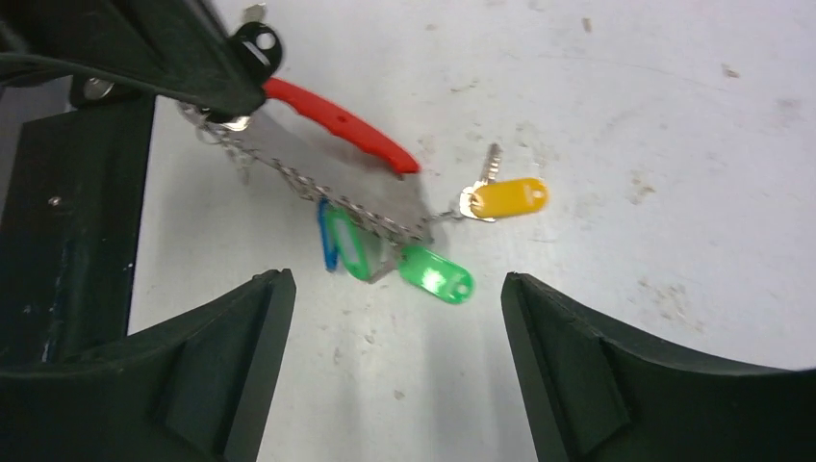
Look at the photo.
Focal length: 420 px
Prompt: Would a line sliding down from the top of the photo reach the green tag at (429, 271) before the key at (494, 153)?
Response: No

Prompt: Which way does the yellow tag at (508, 197) slide in the picture if it's pulled toward the blue tag at (330, 247), left or right?
Response: Left

Prompt: If I exchange the positions of the yellow tag at (508, 197) and the blue tag at (330, 247), which way does the blue tag at (330, 247) travel in this photo, right or left?
Response: Right

